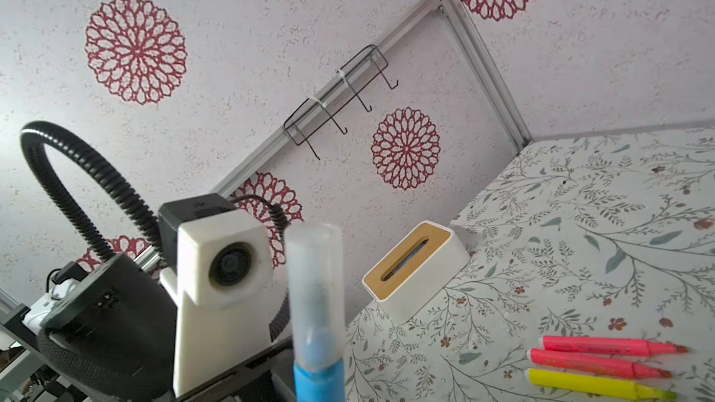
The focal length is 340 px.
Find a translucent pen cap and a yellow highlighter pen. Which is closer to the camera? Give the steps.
Translucent pen cap: at (314, 245), depth ≈ 8.5 cm
Yellow highlighter pen: at (614, 387), depth ≈ 31.9 cm
Compare the depths: 8.5 < 31.9
Answer: translucent pen cap
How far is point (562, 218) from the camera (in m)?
0.54
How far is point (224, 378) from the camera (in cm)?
17.1
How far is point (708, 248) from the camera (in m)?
0.36
